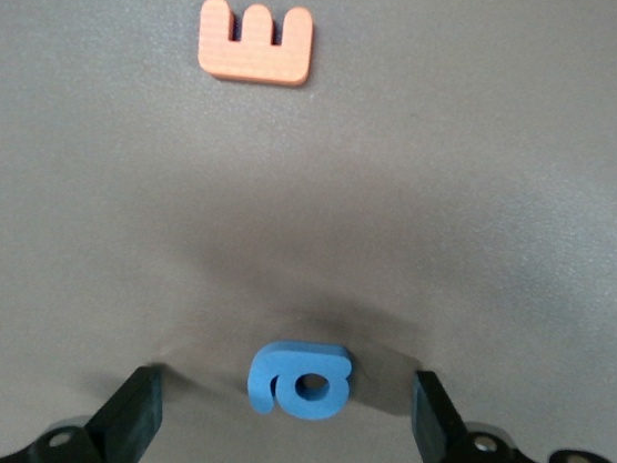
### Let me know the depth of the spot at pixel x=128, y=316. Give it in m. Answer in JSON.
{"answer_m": 0.15}

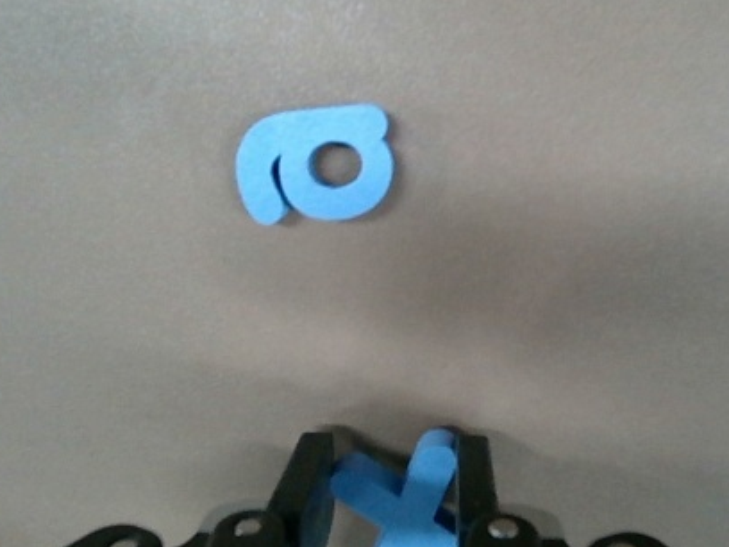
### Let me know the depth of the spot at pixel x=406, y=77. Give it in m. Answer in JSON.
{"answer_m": 0.15}

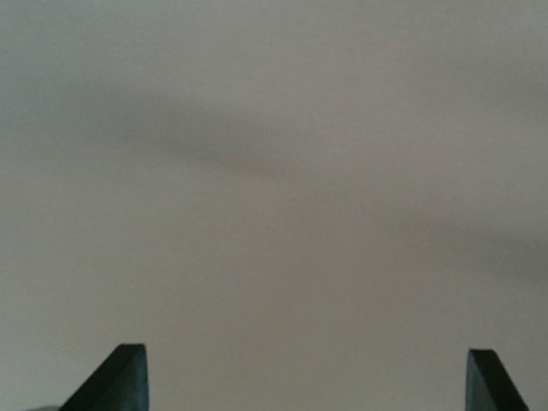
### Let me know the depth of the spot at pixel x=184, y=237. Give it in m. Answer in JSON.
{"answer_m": 0.38}

